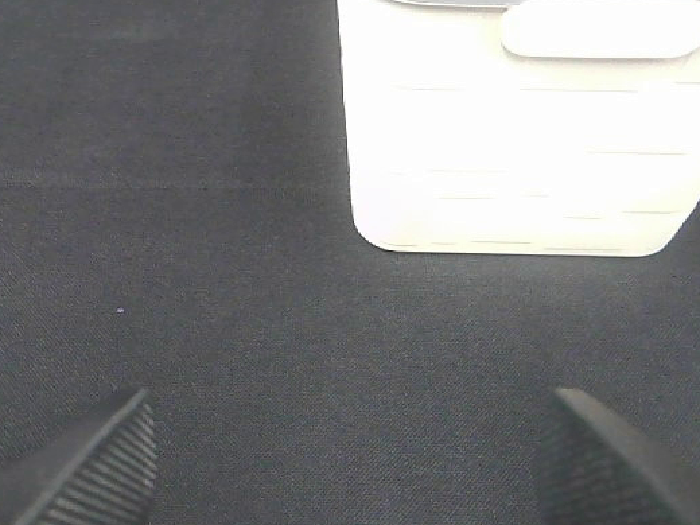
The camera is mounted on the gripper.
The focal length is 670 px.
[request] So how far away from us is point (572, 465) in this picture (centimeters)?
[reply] Along the camera's viewing axis, point (572, 465) is 10.4 centimetres out.
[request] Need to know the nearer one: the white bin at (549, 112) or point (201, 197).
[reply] For the white bin at (549, 112) versus point (201, 197), closer to the camera is the white bin at (549, 112).
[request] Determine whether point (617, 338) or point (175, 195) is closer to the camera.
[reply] Between point (617, 338) and point (175, 195), the one that comes first in depth is point (617, 338).
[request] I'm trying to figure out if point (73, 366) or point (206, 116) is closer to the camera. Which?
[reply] In the depth comparison of point (73, 366) and point (206, 116), the closer one is point (73, 366).
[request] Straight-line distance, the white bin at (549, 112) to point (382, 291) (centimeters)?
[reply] Going straight from the white bin at (549, 112) to point (382, 291) covers 15.5 centimetres.
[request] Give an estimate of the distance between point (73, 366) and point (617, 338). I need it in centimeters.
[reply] Taking depth into account, point (73, 366) and point (617, 338) are 32.6 centimetres apart.
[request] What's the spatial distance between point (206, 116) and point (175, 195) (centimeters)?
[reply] The real-world distance between point (206, 116) and point (175, 195) is approximately 8.8 centimetres.
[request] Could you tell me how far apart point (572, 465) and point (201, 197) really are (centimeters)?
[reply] The real-world distance between point (572, 465) and point (201, 197) is approximately 41.3 centimetres.
